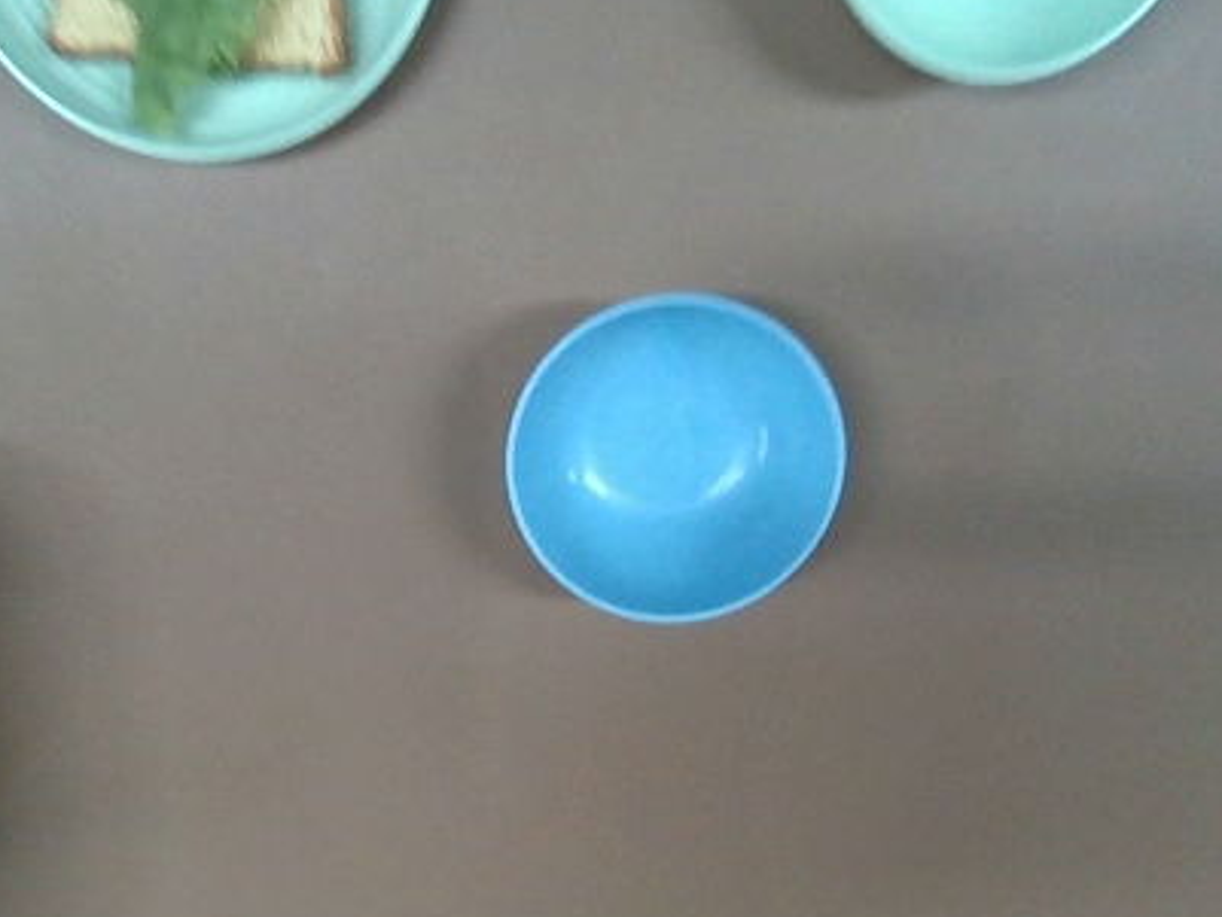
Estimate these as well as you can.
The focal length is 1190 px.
**Suppose the green plate located at (239, 117) gets nudged to the right in the picture; would it end up more centred? Format: JSON**
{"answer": "yes"}

**If I add a logo on one half, which half keeps it off the part of the green plate located at (239, 117), left or right? Format: JSON**
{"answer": "right"}

